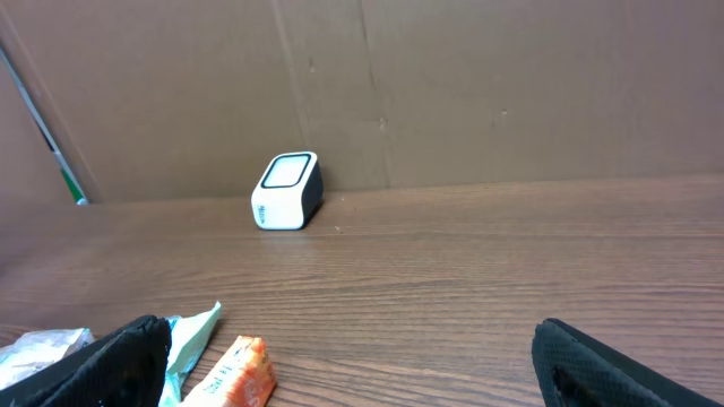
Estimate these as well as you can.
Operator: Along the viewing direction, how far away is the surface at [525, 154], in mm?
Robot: about 563 millimetres
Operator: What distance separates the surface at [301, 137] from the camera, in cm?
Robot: about 66.8 centimetres
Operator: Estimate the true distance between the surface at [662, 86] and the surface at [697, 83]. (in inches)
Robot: about 1.4 inches
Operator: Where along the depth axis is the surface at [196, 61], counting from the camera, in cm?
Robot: about 66.5 centimetres
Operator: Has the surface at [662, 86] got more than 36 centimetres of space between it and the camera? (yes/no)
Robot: yes
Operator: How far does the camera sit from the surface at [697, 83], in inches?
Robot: about 18.1 inches
